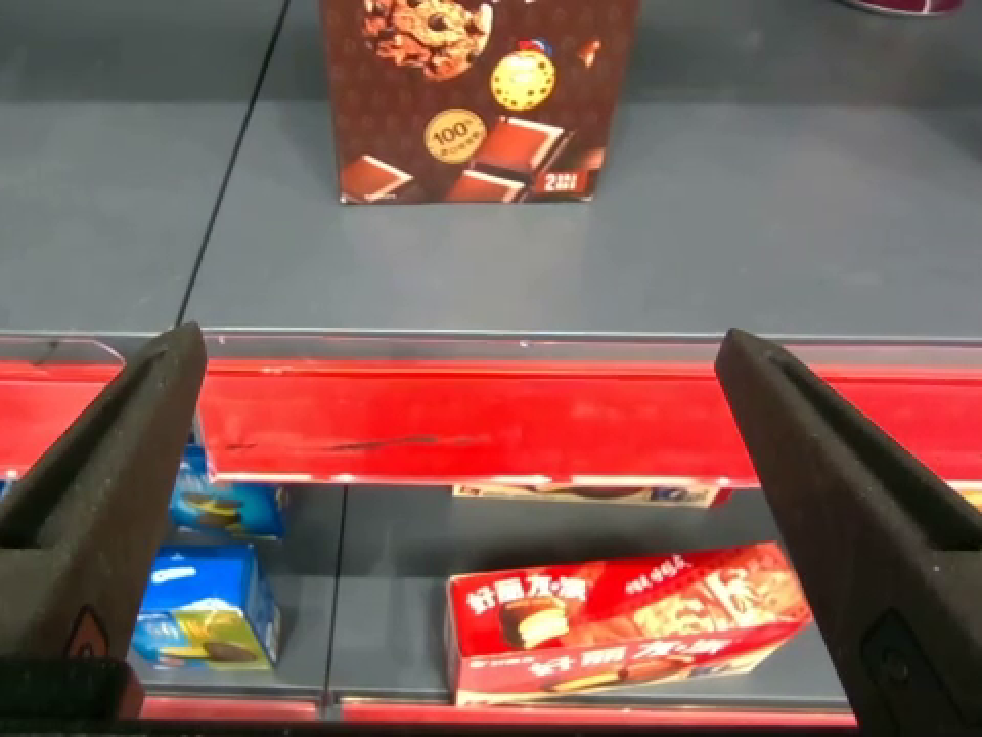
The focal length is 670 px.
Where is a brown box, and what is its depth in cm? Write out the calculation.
Pixel: (479, 93)
Edges: (330, 102), (616, 102)
Span in pixels = 616 - 330 = 286 px
Real span ≈ 8.8 cm
Distance from the camera = focal length · real span / span in pixels = 670 · 8.8 / 286 = 20.6 cm
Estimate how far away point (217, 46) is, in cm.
30.9
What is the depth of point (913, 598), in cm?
7.5
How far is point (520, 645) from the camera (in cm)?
42.0
